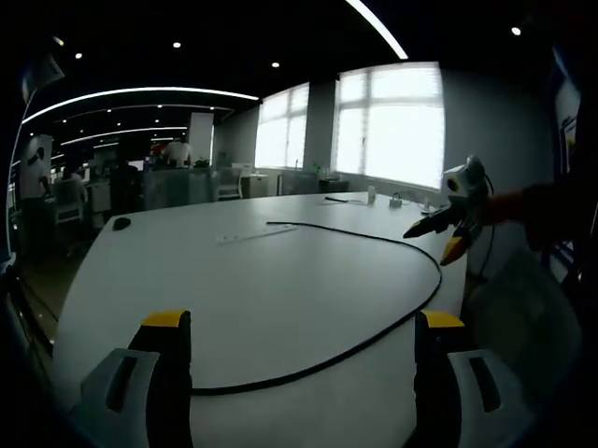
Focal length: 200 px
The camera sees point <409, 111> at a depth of 6.7 ft.
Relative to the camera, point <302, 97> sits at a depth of 11.0 ft.
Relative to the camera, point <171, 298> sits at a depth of 0.9 ft.
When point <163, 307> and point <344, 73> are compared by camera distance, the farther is point <344, 73>.
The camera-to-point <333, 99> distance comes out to 9.3 ft.
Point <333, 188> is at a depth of 10.2 ft.
